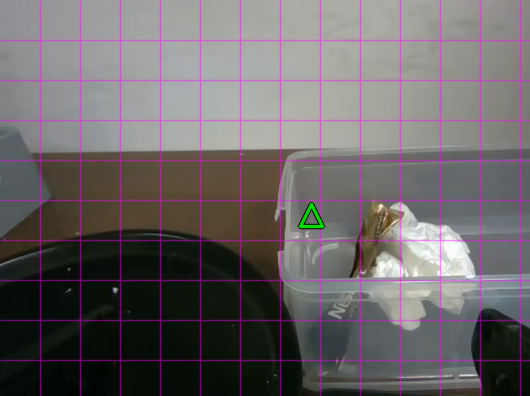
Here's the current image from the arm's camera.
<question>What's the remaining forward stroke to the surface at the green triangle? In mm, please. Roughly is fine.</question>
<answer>264</answer>
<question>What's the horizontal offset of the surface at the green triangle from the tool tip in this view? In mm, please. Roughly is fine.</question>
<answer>right 14</answer>
